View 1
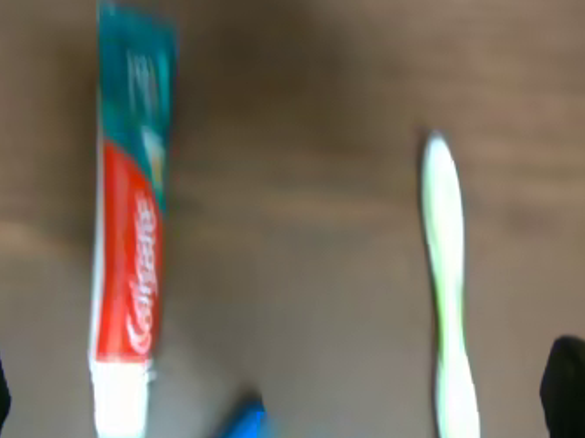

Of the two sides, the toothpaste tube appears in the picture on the left.
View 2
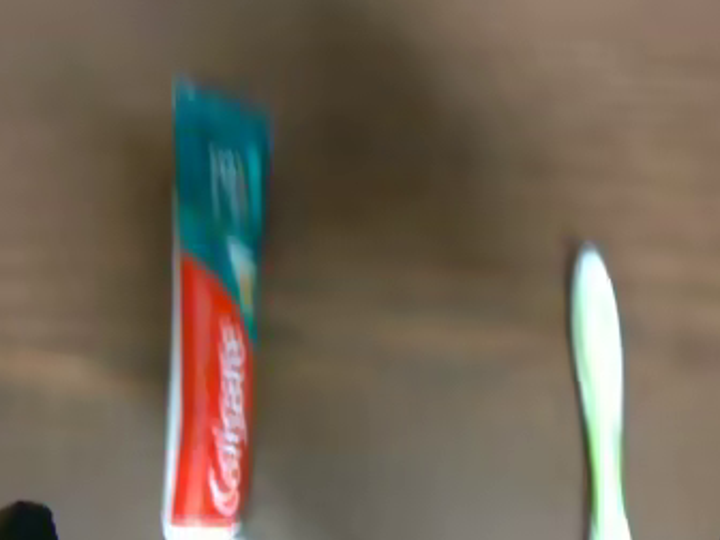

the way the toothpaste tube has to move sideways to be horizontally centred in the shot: right.
